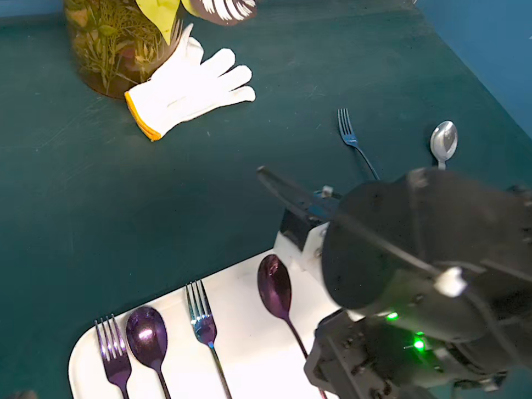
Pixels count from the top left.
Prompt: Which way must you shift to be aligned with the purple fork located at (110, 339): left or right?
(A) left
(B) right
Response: A

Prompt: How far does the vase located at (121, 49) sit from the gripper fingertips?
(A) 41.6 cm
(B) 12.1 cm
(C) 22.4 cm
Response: A

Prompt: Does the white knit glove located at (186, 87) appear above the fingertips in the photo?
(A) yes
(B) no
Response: A

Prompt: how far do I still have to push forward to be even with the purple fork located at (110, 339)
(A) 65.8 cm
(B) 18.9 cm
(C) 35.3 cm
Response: B

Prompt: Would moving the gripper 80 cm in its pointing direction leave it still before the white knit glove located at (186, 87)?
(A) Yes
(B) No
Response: B

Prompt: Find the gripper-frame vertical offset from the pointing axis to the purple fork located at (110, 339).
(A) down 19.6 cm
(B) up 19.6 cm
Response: A

